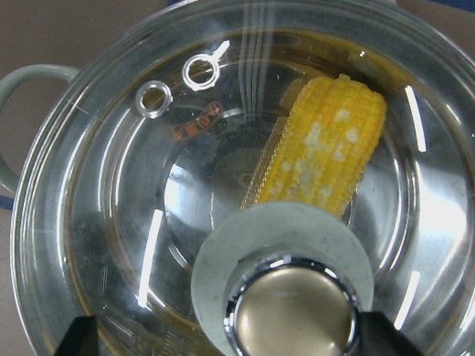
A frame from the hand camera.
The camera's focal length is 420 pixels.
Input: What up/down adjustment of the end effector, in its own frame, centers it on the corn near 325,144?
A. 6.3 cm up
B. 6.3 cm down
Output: A. 6.3 cm up
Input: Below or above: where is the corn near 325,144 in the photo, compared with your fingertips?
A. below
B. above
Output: B. above
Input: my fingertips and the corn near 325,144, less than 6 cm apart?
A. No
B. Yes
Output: A. No
